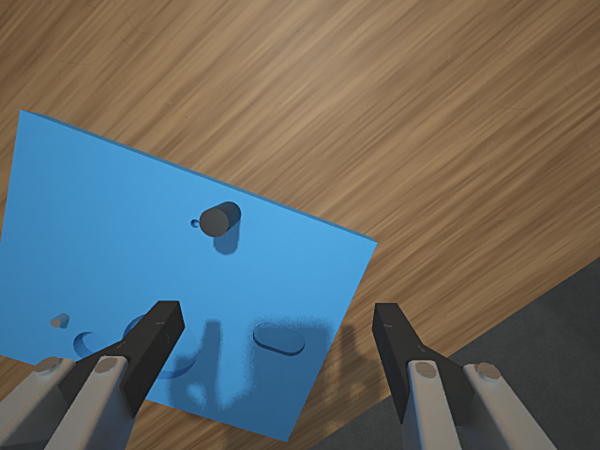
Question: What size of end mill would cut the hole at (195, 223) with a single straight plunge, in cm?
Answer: 0.5 cm

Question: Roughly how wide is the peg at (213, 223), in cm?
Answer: 1.4 cm

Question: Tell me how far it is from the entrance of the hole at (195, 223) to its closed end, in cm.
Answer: 0.5 cm

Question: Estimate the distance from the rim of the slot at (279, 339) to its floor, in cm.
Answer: 0.3 cm

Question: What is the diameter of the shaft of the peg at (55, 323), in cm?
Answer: 0.6 cm

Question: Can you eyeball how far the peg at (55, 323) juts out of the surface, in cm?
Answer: 0.6 cm

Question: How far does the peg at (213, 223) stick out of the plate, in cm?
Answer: 2.8 cm

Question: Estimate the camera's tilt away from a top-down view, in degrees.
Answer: 12°

